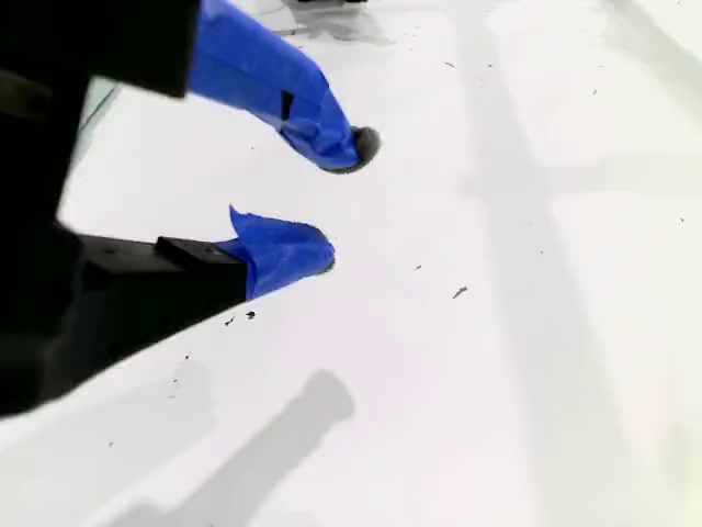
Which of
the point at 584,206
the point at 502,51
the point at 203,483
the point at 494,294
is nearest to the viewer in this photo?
the point at 203,483

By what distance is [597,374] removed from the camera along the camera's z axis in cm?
14.2

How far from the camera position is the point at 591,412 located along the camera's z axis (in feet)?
0.437

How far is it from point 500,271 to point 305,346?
0.077m

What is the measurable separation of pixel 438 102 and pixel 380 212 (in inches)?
5.00

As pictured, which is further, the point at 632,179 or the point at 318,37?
the point at 318,37

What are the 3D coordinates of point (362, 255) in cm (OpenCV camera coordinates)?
(-0.5, 0.1, 18.0)

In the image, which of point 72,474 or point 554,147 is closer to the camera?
point 72,474

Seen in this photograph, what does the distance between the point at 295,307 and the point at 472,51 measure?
31.2cm

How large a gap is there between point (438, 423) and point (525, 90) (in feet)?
0.853

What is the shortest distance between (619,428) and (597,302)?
4.9 cm

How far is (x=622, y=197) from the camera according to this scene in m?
0.214

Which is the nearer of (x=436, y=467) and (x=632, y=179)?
(x=436, y=467)

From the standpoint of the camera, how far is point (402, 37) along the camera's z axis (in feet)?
1.322

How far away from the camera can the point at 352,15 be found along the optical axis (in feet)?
1.531

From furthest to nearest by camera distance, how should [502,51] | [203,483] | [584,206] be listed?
[502,51]
[584,206]
[203,483]

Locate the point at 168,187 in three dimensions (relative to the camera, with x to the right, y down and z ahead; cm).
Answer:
(-9.2, -3.3, 21.1)

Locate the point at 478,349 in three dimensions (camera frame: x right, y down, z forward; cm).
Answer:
(3.2, 3.3, 14.8)

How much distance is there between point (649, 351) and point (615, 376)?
0.055 ft

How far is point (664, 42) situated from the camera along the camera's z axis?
1.321 feet

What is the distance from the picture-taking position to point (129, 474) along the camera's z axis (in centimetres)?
11.9

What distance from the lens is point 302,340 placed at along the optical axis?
0.150 meters

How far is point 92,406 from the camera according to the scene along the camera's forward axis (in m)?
0.133
